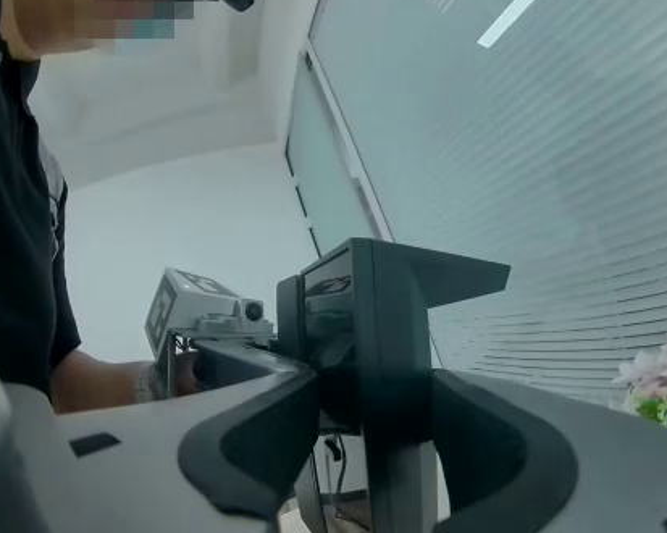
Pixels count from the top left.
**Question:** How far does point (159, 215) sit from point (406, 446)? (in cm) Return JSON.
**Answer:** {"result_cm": 192.9}

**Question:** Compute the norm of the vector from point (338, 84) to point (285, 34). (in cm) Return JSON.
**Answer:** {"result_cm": 79.3}

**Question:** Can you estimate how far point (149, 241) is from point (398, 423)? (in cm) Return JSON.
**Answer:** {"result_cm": 187.2}

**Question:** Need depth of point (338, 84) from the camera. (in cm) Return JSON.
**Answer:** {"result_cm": 82.5}

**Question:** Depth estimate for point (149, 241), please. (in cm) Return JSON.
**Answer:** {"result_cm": 146.6}

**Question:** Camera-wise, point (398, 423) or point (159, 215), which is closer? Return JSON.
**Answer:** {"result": "point (398, 423)"}

